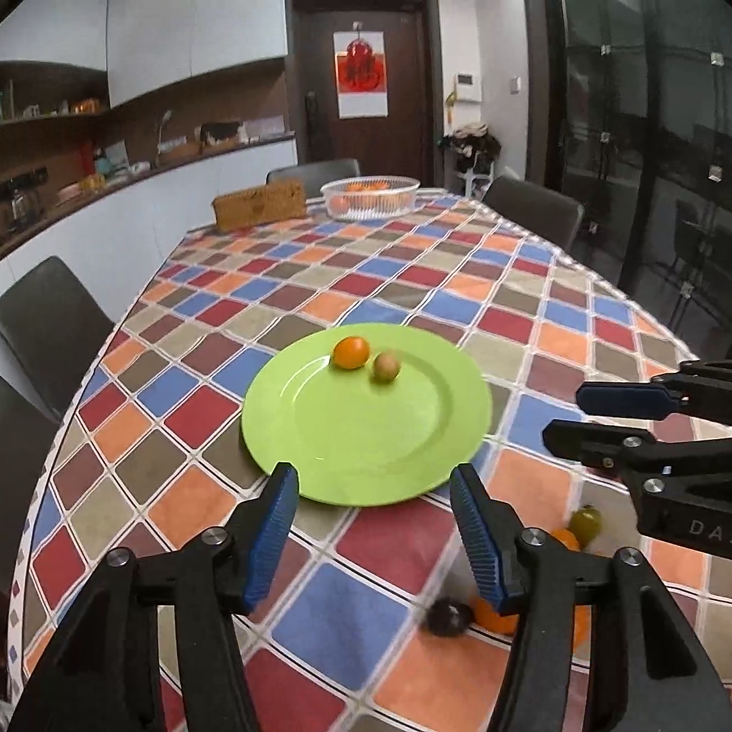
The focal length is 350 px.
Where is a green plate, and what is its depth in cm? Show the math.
Position in the image: (360, 441)
Edges: (241, 414), (490, 414)
Span in the image = 490 − 241 = 249 px
True span ≈ 21.4 cm
Depth = focal length × true span / span in the image = 350 × 21.4 / 249 = 30.1 cm
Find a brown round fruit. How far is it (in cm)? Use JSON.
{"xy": [385, 367], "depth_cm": 32.7}
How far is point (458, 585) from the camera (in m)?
0.193
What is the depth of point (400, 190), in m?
0.735
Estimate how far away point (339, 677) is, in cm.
15.0
